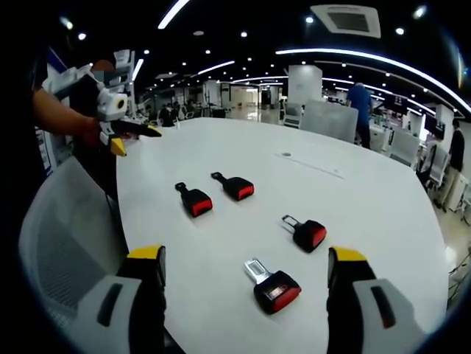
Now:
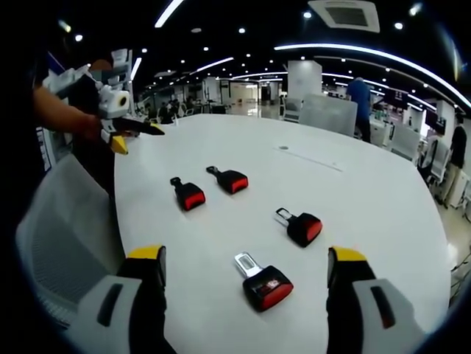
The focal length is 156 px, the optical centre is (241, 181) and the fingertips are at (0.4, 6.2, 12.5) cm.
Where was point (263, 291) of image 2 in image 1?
[273, 294]
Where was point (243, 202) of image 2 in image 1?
[250, 209]
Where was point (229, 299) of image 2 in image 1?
[239, 303]
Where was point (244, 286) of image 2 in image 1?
[255, 291]
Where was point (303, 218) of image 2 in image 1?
[308, 225]
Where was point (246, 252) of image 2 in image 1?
[256, 258]
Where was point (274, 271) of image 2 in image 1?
[284, 276]
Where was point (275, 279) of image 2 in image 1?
[285, 284]
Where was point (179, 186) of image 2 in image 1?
[185, 192]
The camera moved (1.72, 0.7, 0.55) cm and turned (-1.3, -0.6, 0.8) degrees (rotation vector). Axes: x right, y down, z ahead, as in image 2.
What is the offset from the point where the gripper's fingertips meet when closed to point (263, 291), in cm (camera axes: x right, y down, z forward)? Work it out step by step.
In image 1: (273, 294)
Lens distortion: too large to triangulate
Depth ~ 14.0 cm
Right of the camera ~ 2.4 cm
Down from the camera ~ 12.2 cm
From the fingertips = (right, down, depth) - fingertips = (2.4, 12.2, 14.0) - (0.4, 6.2, 12.5) = (2.0, 6.0, 1.5) cm
Between the fingers? no
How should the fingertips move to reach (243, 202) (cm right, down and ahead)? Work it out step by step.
In image 1: (250, 209)
Lens distortion: small
Without the rotation = (250, 209) rotated by (1.3, 0.6, -0.8) degrees = (252, 205)
Disparity in x = 252 - 243 = 9 px, too small to triangulate
Depth ~ 32.1 cm
Right of the camera = (x - centre x) * depth / focal length = (243 - 241) * 32.1 / 156 = 0.4 cm
Down from the camera = (y - centre y) * depth / focal length = (202 - 181) * 32.1 / 156 = 4.3 cm
From the fingertips = (right, down, depth) - fingertips = (0.4, 4.3, 32.1) - (0.4, 6.2, 12.5) = (0.0, -1.9, 19.6) cm
Between the fingers? no
